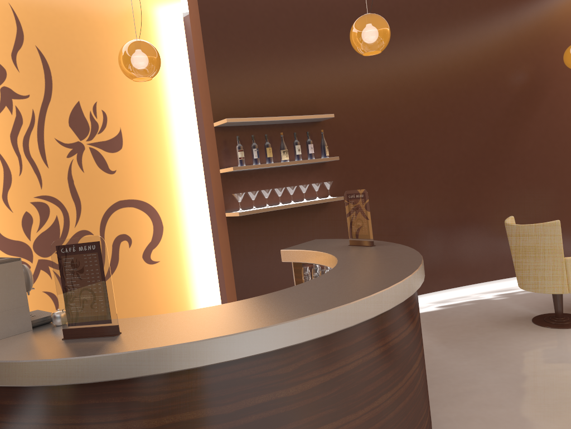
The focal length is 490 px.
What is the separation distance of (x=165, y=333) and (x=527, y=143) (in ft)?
18.4

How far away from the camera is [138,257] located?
16.2 feet

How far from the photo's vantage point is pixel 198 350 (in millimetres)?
1808

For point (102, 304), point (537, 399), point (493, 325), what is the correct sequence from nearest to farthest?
point (102, 304), point (537, 399), point (493, 325)

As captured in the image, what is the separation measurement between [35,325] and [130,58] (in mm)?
1961

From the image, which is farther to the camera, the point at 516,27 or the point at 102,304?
the point at 516,27

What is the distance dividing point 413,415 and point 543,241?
102 inches

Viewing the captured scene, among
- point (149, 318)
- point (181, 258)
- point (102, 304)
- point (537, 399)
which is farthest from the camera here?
point (181, 258)

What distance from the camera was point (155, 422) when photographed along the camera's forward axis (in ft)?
6.08

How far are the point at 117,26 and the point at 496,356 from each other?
463cm

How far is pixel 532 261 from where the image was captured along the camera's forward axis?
14.7 ft

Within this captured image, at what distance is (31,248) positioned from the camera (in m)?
4.27

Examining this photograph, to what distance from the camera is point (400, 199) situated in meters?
5.80

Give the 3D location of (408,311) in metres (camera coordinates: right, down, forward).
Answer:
(0.63, 0.50, 2.55)

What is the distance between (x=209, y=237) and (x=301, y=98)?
183 cm

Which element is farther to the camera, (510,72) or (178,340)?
(510,72)

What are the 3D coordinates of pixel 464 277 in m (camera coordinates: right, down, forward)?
(2.20, 0.78, 6.07)

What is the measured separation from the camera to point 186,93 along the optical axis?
17.8 ft

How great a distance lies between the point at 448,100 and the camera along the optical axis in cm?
594

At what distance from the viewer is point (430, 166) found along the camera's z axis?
591cm

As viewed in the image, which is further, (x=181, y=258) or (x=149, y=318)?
(x=181, y=258)

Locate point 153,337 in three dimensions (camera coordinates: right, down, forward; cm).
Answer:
(-52, 48, 193)

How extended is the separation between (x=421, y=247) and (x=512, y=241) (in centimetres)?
134
